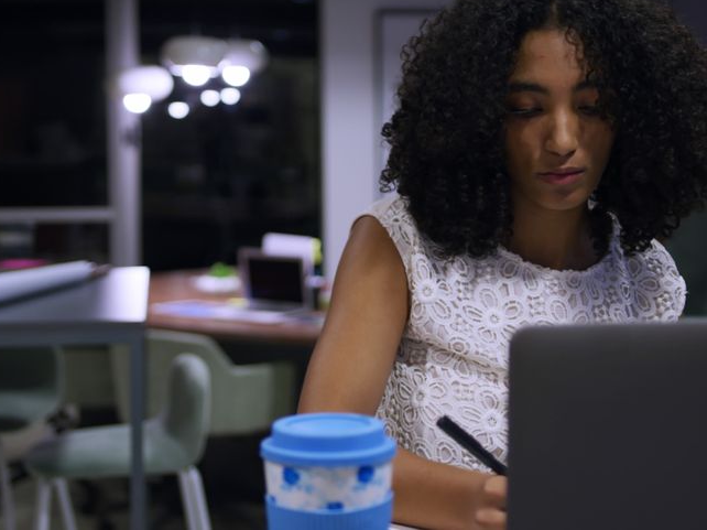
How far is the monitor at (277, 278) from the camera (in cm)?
388.3
